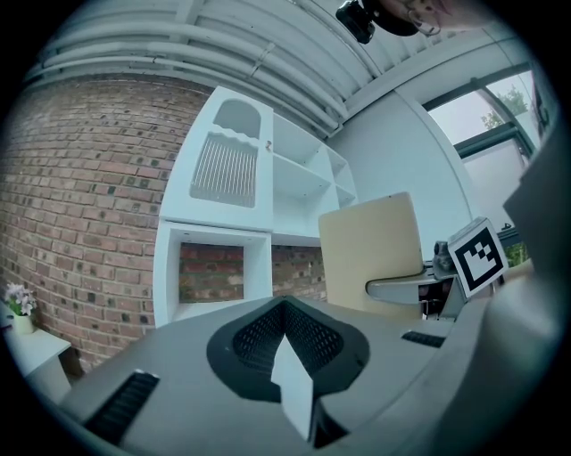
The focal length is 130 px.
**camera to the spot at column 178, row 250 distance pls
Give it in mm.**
423 mm

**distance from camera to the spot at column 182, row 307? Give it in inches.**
14.0 in

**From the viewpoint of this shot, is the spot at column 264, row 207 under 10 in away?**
no

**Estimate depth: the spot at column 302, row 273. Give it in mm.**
866 mm

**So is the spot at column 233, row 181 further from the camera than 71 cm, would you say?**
no

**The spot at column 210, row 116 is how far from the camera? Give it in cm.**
35.9 cm

